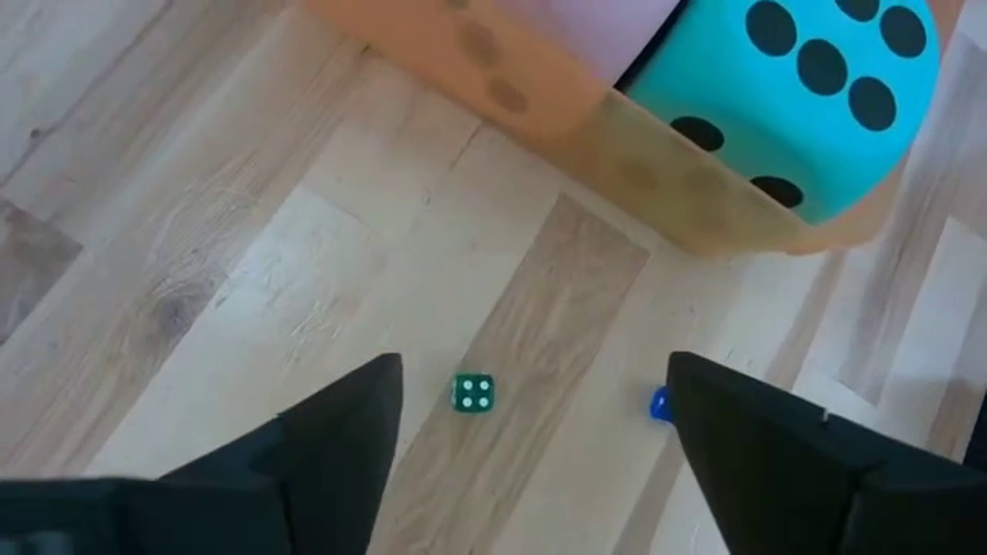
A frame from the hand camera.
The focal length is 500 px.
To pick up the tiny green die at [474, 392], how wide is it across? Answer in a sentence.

The physical width of the tiny green die at [474, 392] comes out to 0.015 m.

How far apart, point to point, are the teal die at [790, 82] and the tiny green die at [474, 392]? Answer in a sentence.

The real-world distance between the teal die at [790, 82] and the tiny green die at [474, 392] is approximately 0.137 m.

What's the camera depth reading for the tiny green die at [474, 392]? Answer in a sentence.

From where the picture was taken, the tiny green die at [474, 392] is about 0.177 m away.

